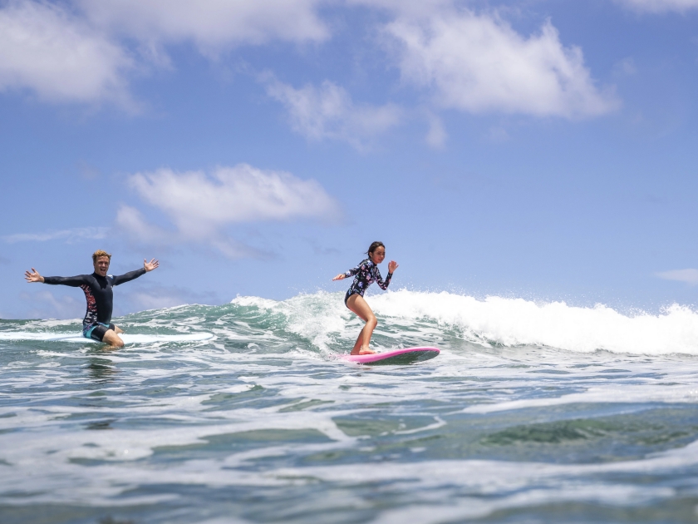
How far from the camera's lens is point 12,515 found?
8.04 ft

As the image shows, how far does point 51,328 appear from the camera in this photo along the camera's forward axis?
15.6m

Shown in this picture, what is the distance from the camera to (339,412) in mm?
4711

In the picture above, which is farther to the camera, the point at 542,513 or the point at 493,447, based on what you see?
the point at 493,447

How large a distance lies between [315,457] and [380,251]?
24.5 feet

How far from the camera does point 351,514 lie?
2.29m

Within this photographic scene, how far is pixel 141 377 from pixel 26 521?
5.50 metres

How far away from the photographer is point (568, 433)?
362 centimetres

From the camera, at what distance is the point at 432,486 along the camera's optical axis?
265 cm

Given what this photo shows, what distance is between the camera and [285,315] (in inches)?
679

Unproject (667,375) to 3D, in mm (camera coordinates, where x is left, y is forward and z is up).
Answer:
(-3960, 7406, -1409)

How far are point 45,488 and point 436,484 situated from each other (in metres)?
1.85

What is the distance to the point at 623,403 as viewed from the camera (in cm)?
462

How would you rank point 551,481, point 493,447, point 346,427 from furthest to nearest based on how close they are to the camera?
1. point 346,427
2. point 493,447
3. point 551,481

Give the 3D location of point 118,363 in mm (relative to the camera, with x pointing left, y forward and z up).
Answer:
(3561, 9203, -1572)

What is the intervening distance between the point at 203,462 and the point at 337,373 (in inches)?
190

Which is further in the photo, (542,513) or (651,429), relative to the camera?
(651,429)

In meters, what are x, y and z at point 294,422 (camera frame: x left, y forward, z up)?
(0.40, 4.35, -1.17)

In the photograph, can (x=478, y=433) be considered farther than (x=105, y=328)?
No

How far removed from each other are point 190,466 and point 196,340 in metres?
9.83

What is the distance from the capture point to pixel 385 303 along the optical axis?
61.8 feet

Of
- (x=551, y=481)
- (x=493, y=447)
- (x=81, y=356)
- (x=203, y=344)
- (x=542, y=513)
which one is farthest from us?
(x=203, y=344)

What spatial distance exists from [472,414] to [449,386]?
6.28ft
